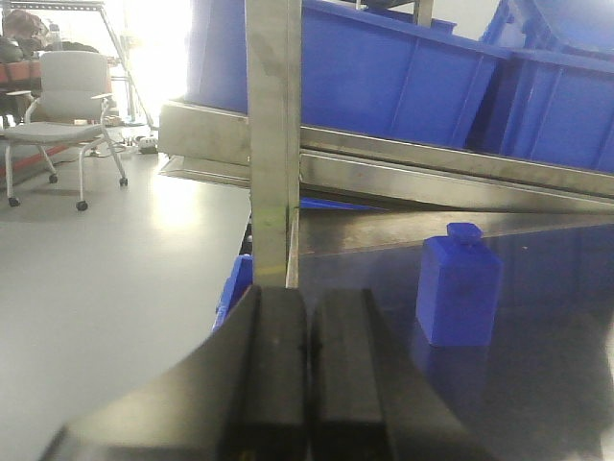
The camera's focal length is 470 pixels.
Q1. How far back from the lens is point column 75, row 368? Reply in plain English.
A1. The distance between the lens and point column 75, row 368 is 1431 millimeters.

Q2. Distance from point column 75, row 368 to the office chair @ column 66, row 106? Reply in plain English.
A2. The segment joining the office chair @ column 66, row 106 and point column 75, row 368 has a length of 1930 millimeters.

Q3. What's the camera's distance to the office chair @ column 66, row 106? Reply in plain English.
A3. The office chair @ column 66, row 106 appears at a camera distance of 2851 millimeters.

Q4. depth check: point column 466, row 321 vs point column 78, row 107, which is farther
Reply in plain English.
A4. Comparing how far point column 466, row 321 and point column 78, row 107 are from the camera, the farther is point column 78, row 107.

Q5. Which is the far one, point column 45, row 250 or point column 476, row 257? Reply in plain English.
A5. Of point column 45, row 250 and point column 476, row 257, the one sitting further away is point column 45, row 250.

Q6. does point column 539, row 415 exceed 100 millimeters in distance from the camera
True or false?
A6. True.

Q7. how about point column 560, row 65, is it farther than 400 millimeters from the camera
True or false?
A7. True.

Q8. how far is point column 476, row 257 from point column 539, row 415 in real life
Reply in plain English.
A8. The segment joining point column 539, row 415 and point column 476, row 257 has a length of 103 millimeters.

